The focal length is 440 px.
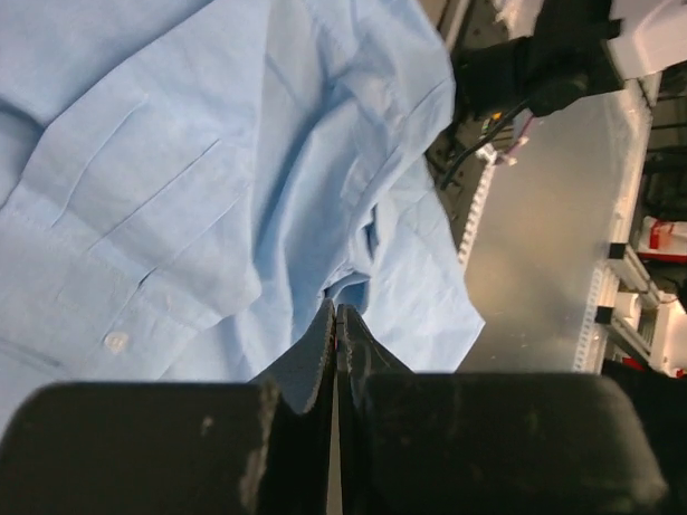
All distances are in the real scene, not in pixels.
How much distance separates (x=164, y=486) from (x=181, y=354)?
9.34 inches

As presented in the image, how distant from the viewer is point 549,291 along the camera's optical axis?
58.8cm

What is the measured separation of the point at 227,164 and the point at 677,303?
3.260 feet

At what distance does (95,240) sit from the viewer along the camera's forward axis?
0.707 feet

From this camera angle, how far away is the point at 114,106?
205 millimetres

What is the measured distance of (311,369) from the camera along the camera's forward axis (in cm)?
8.8

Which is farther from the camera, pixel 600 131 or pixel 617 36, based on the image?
pixel 600 131

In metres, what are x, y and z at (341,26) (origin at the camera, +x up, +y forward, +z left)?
(0.172, 0.324, 0.002)

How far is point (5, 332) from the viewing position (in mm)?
203

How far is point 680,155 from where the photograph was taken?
2869 mm

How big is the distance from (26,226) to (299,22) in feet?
0.697

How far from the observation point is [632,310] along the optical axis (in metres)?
0.782

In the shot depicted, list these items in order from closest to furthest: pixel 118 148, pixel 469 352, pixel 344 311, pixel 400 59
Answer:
pixel 344 311 → pixel 118 148 → pixel 400 59 → pixel 469 352

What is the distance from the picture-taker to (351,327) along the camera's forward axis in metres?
0.117

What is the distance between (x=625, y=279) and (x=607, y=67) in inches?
22.93

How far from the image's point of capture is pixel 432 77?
0.356m

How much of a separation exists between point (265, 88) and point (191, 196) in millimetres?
108

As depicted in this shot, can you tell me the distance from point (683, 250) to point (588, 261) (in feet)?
10.745

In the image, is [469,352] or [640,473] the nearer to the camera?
[640,473]

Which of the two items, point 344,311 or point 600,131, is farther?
point 600,131

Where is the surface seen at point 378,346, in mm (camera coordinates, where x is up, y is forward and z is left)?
(-21, 103, -8)

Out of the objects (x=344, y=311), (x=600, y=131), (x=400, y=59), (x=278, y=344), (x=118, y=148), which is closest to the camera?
(x=344, y=311)

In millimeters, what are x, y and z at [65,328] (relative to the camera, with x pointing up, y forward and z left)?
(-35, 214, 136)
